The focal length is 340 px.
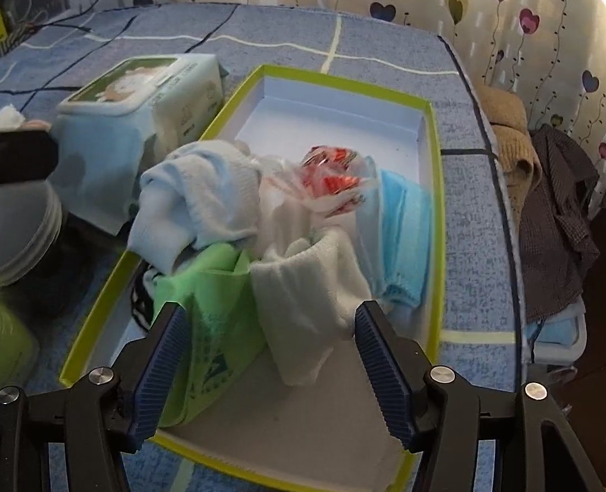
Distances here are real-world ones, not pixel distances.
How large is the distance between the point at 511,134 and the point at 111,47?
1.899 feet

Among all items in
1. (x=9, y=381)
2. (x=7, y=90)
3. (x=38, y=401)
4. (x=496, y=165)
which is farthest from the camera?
(x=7, y=90)

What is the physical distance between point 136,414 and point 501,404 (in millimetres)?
90

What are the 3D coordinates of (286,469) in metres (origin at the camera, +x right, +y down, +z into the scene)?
(-0.005, 0.103, 0.131)

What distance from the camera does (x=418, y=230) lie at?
0.183 metres

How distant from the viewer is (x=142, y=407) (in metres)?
0.068

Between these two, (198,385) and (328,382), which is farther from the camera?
(328,382)

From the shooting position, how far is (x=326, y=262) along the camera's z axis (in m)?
0.119

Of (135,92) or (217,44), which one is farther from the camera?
(217,44)

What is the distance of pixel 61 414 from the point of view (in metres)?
0.059

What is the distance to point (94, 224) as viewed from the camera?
0.520ft

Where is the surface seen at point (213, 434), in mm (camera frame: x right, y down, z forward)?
(-39, 89, 136)

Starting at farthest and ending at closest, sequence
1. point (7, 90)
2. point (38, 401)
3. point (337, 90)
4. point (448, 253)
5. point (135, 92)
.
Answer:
point (7, 90) > point (337, 90) > point (448, 253) > point (135, 92) > point (38, 401)

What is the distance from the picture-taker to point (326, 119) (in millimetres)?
273

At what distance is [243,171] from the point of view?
0.463 feet

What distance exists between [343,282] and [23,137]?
0.126m

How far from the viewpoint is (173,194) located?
0.134 meters

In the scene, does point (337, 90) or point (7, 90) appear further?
point (7, 90)

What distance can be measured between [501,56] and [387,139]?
471 mm

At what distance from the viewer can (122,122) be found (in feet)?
0.514

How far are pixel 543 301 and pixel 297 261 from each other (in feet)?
1.985

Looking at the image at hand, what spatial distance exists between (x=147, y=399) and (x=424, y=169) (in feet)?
0.738

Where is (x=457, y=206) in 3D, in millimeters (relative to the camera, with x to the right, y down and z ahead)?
(111, -26, 224)
